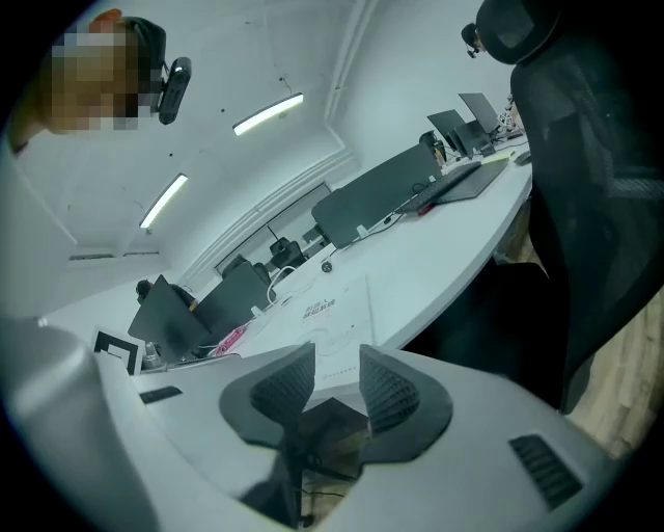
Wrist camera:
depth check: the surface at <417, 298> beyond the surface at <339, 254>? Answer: No.
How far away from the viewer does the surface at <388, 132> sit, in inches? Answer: 81.4 inches.
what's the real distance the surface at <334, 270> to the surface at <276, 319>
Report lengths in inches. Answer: 10.9 inches.
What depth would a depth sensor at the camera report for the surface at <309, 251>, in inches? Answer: 129.2 inches.
